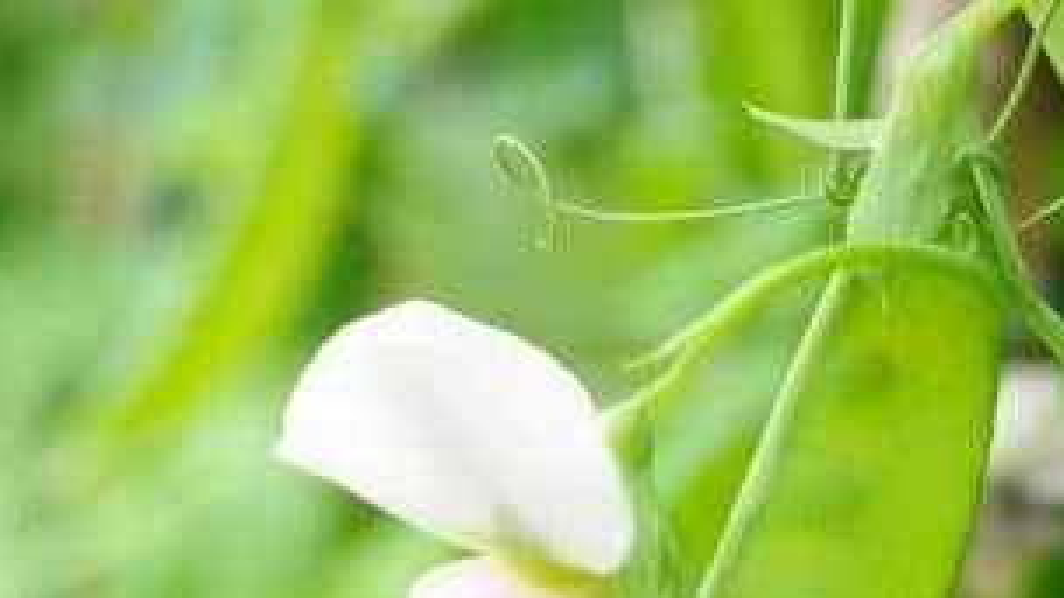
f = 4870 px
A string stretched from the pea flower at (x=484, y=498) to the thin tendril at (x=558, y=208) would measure 3.8 cm.
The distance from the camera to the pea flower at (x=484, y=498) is 27.4 cm.
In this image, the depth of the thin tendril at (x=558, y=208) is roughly 30.6 cm.
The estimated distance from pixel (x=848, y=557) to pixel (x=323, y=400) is 3.5 cm.
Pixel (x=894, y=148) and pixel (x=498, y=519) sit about 3.2 cm from each other.
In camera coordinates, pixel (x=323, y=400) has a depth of 27.1 cm.
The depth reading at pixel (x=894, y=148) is 28.3 cm.
